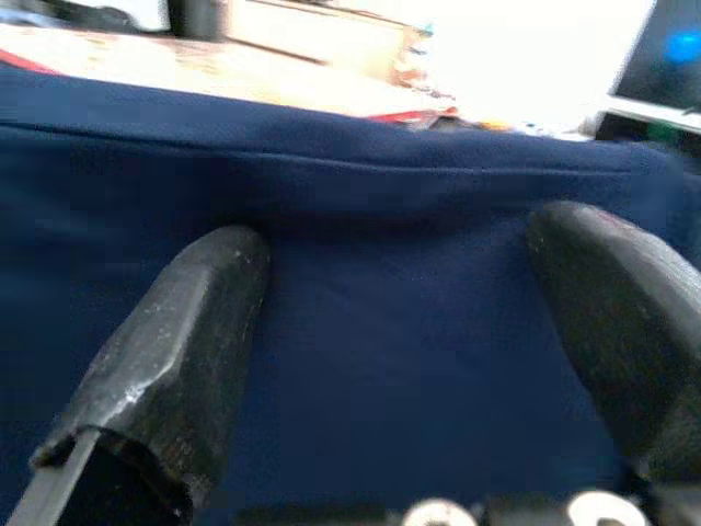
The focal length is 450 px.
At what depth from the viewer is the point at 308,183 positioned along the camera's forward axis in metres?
0.092

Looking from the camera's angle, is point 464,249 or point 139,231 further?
point 464,249

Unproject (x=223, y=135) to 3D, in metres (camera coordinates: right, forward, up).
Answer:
(-0.025, 0.085, 0.024)

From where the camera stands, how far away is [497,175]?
0.339 ft

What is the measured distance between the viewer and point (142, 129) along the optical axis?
82 mm

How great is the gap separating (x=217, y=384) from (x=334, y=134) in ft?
0.177

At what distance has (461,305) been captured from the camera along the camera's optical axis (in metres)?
0.113

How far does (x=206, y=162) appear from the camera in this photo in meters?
0.085

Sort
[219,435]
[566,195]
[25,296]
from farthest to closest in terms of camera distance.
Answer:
1. [566,195]
2. [25,296]
3. [219,435]

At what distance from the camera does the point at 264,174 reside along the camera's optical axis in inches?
3.49

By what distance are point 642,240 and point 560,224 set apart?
0.066ft

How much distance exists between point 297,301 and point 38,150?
0.191ft

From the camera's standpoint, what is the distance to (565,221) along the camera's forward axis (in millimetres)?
89

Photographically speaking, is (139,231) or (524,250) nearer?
(139,231)

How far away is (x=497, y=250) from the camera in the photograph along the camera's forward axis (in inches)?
4.38

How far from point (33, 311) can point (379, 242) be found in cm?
7.4

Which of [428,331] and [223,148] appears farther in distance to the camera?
[428,331]

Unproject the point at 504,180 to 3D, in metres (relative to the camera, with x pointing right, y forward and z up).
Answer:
(0.036, 0.104, 0.019)

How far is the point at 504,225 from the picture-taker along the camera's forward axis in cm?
11.1

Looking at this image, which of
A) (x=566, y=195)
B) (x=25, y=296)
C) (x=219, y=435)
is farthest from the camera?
(x=566, y=195)

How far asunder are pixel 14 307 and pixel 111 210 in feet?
0.088

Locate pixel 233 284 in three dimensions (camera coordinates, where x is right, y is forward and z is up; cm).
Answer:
(-2.1, 7.5, -0.4)

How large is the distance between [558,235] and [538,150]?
2.7 cm
